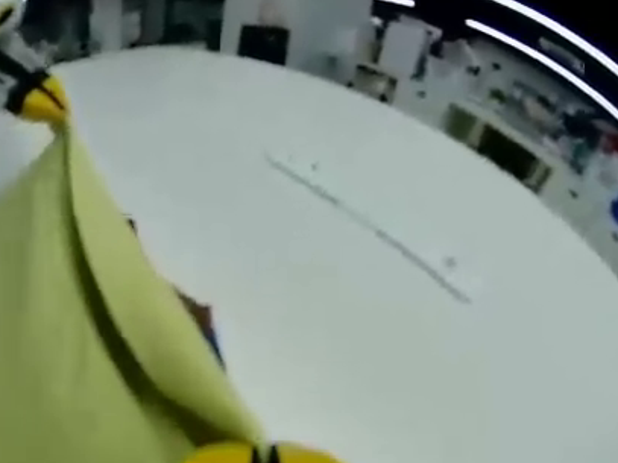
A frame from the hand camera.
Tell me the distance from the camera to the surface at (14, 369). I need it in cm. -> 11.3cm
What distance is the surface at (515, 267) from the camera at, in cm? -> 32.2cm
Estimate the true distance between the surface at (72, 374) and the surface at (110, 43). I need it in cm. -> 462.7cm
